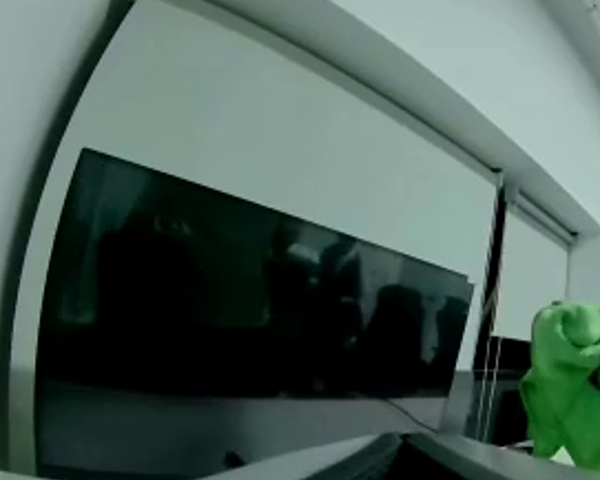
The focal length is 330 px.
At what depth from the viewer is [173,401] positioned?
37.6 cm

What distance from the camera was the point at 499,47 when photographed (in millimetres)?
1014

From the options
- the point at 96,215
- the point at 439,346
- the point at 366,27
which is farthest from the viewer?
the point at 366,27

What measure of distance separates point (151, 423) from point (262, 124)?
2.140 ft

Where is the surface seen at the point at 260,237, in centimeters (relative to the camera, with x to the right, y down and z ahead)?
(-4.9, -0.3, 41.9)

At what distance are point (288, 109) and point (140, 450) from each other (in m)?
0.752

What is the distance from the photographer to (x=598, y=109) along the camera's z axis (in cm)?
150.0

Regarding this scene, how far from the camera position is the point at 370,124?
3.039 feet

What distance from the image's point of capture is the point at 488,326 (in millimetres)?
1121

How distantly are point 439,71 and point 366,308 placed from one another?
2.437ft

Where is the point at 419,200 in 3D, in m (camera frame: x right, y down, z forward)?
(0.360, -0.129, 0.980)

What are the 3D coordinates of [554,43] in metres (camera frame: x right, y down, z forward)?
(1.230, -1.087, 1.280)

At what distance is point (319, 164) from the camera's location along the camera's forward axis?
851 millimetres

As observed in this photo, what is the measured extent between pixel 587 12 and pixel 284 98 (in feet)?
5.648

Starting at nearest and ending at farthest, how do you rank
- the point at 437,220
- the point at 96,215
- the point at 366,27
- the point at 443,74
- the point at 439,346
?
the point at 96,215
the point at 439,346
the point at 366,27
the point at 443,74
the point at 437,220

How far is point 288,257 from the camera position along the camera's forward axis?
1.416 ft

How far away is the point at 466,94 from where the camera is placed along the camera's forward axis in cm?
88.1

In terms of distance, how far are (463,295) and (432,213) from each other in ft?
1.637

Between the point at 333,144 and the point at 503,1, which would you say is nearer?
the point at 333,144

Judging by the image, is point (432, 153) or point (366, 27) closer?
point (366, 27)

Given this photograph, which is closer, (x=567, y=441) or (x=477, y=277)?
(x=567, y=441)

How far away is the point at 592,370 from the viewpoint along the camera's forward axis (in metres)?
0.148

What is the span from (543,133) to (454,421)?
1157mm
